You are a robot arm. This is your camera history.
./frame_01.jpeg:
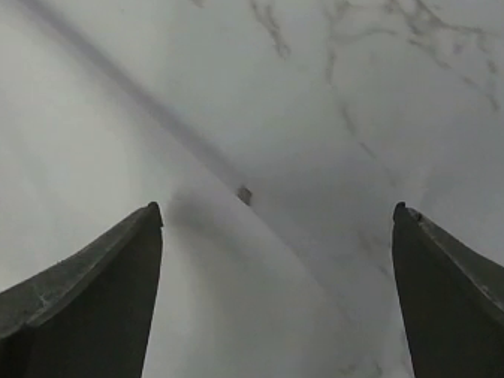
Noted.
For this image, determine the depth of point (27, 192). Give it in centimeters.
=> 18.1
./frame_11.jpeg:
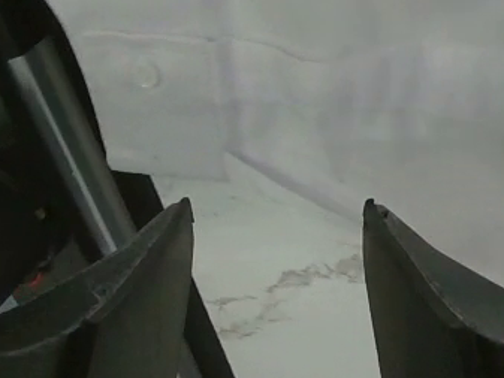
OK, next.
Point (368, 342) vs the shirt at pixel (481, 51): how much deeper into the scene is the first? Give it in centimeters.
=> 10.5
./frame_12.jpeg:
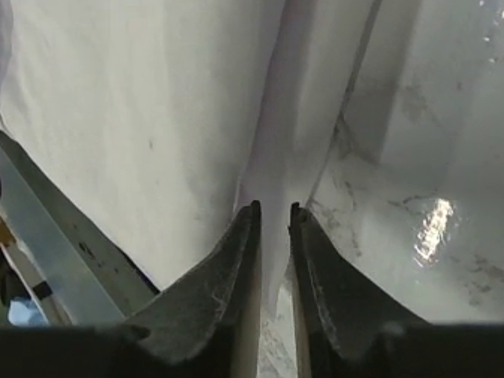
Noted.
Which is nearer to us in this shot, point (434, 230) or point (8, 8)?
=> point (434, 230)
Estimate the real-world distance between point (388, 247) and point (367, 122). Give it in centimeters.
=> 3.8
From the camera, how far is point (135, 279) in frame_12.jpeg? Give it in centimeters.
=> 43.2
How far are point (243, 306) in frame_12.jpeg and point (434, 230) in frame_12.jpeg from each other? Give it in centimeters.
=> 5.9
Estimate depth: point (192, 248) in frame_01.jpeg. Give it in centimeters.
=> 17.4
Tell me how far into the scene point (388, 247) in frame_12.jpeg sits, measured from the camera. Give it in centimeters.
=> 15.5
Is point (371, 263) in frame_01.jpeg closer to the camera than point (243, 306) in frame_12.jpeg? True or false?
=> False.
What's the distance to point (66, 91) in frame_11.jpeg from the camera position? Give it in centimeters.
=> 26.9
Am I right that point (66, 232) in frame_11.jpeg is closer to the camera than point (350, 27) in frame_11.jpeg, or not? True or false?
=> False.
